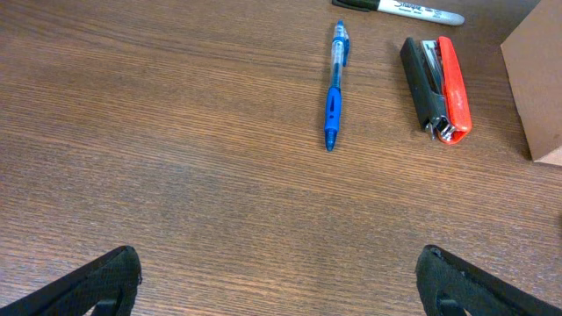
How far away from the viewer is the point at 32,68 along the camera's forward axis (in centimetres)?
24.0

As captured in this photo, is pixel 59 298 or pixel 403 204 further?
pixel 403 204

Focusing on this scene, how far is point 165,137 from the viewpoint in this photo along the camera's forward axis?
0.706ft

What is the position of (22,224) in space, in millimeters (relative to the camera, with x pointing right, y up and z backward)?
(-166, -42, -181)

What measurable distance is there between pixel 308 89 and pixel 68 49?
21.7 centimetres

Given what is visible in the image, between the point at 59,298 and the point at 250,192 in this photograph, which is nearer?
the point at 59,298

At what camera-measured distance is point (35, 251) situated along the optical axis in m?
0.174

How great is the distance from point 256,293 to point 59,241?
128 mm

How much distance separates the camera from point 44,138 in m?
0.210

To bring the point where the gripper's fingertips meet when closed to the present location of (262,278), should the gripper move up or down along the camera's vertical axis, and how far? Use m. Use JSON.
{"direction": "down", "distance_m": 0.039}

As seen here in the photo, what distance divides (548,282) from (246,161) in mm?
211

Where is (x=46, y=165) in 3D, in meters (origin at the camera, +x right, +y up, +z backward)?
(-0.167, -0.005, -0.200)

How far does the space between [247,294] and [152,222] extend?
3.02 inches

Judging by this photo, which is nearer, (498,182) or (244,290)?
(244,290)

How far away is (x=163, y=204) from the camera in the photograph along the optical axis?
19.1 centimetres

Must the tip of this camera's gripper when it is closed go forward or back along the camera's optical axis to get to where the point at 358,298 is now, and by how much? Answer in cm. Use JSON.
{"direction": "forward", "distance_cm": 7.5}

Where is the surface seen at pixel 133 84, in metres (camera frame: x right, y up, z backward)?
(-0.125, 0.062, -0.237)

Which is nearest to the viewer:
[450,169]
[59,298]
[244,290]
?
[59,298]

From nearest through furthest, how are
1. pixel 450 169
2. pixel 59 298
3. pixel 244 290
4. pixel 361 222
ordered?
pixel 59 298
pixel 244 290
pixel 361 222
pixel 450 169

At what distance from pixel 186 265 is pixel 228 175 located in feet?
0.210

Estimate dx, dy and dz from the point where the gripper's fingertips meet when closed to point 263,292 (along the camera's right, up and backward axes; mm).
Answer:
(-10, -46, -74)

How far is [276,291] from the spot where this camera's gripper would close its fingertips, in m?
0.088

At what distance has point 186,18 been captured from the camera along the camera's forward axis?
27.7 centimetres

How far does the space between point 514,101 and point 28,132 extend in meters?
0.397

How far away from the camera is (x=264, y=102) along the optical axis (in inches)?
9.23

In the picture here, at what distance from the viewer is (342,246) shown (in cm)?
18.4

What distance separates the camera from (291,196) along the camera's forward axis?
0.651 ft
